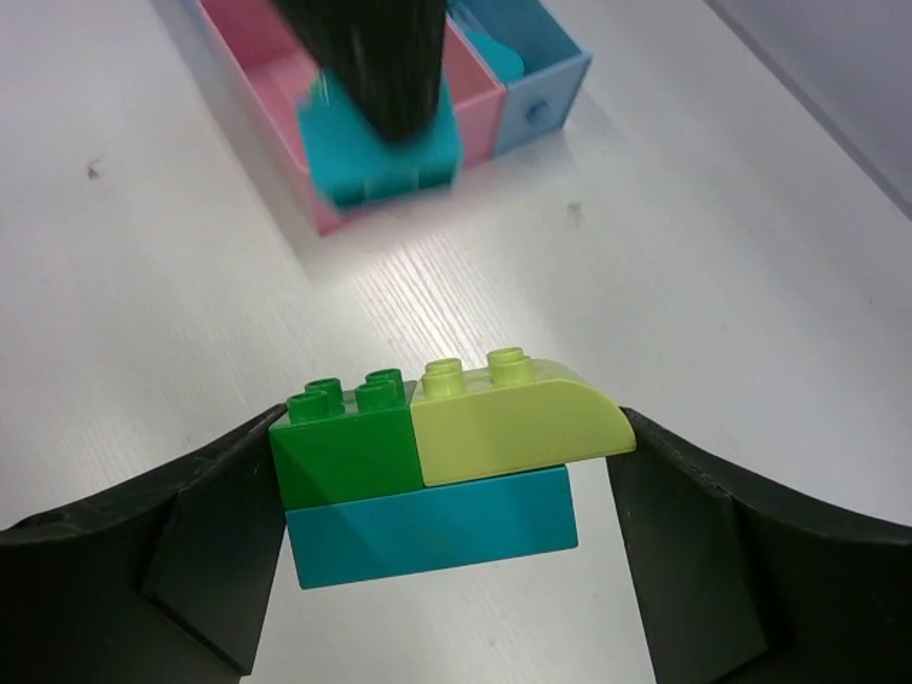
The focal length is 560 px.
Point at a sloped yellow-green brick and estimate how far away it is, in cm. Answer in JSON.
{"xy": [506, 429], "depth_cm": 12.0}
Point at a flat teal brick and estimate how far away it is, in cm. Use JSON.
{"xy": [435, 535], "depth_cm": 12.3}
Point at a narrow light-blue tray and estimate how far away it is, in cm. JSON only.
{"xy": [540, 54], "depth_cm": 43.0}
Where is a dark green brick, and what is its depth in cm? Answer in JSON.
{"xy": [345, 443], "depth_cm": 12.0}
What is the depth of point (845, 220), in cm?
45.9
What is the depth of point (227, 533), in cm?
10.3
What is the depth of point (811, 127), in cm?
49.2
